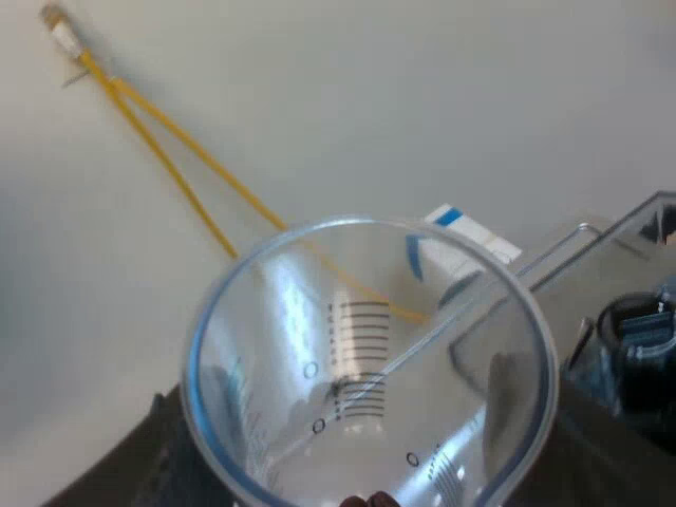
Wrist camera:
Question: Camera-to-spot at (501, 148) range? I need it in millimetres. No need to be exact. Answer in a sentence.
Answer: Measured from the camera, the spot at (501, 148) is 1013mm away.

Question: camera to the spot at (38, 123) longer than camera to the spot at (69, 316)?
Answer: nope

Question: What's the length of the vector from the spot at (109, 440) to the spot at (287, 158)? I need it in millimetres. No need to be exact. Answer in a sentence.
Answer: The direct distance between the spot at (109, 440) and the spot at (287, 158) works out to 601mm.

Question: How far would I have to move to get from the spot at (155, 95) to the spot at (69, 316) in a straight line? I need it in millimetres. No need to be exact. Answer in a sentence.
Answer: Measured in 3D, the distance from the spot at (155, 95) to the spot at (69, 316) is 371mm.

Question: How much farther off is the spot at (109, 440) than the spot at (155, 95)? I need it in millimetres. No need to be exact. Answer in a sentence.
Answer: The difference in camera distance, the spot at (109, 440) minus the spot at (155, 95), is 212mm.

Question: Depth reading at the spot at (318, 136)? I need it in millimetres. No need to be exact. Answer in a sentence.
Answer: The camera's distance to the spot at (318, 136) comes out to 1041mm.

